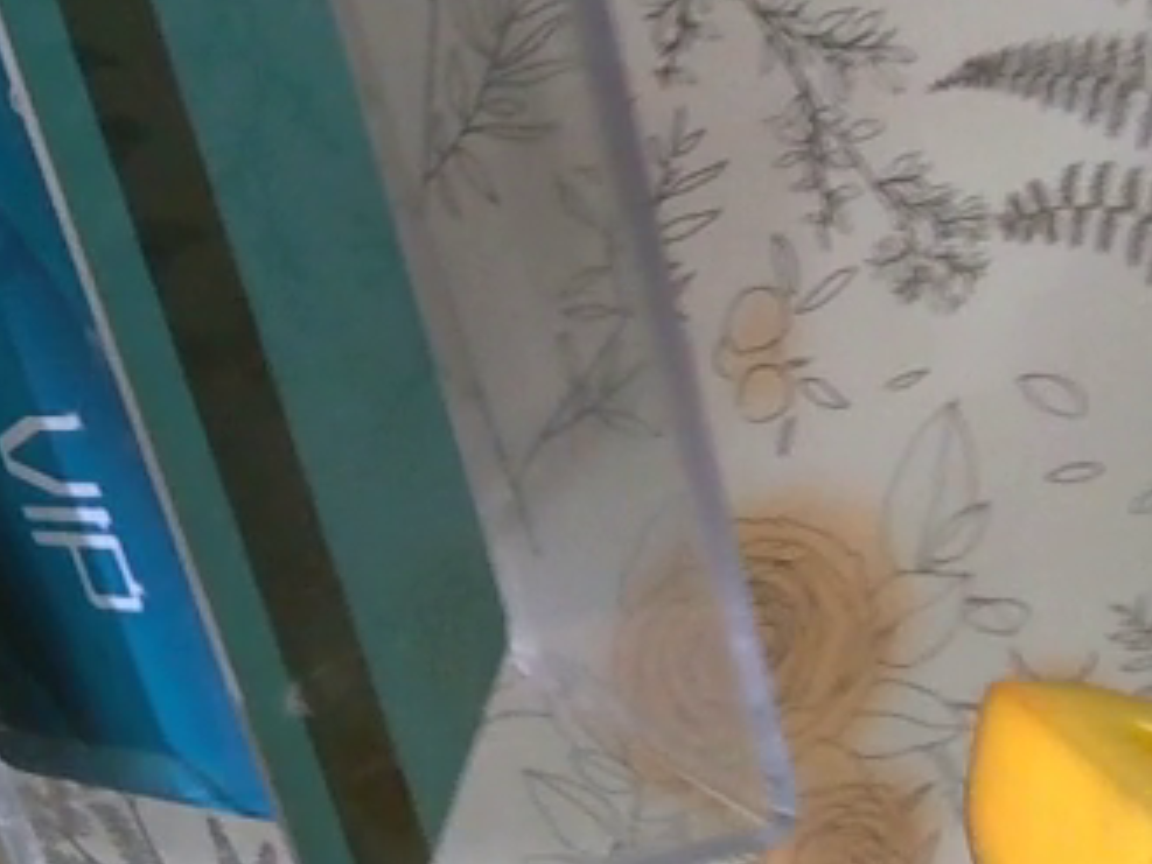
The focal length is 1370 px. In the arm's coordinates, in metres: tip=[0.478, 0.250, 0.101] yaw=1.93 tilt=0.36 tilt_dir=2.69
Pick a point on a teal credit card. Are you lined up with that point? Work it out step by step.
Teal credit card: pixel (169, 33)
Where the gripper would land: (277, 399)
Offset right in the picture ≈ -0.014 m
Offset up in the picture ≈ 0.048 m
Picture right, in the arm's axes = (cos(yaw), sin(yaw)) = (cos(1.93), sin(1.93)) = (-0.352, 0.936)
Picture up, in the arm's axes = (-sin(yaw), cos(yaw)) = (-0.936, -0.352)
Move = offset right * picture right + offset up * picture up = -0.014 * (-0.352, 0.936) + 0.048 * (-0.936, -0.352) = (-0.040, -0.030) m
New position = tip + move = (0.478, 0.250) + (-0.040, -0.030) = (0.438, 0.220) m
Length of the move = sqrt((-0.040)^2 + (-0.030)^2) = 0.050 m
Lined up (within 0.02 m)? 0.050 >= 0.02, so no
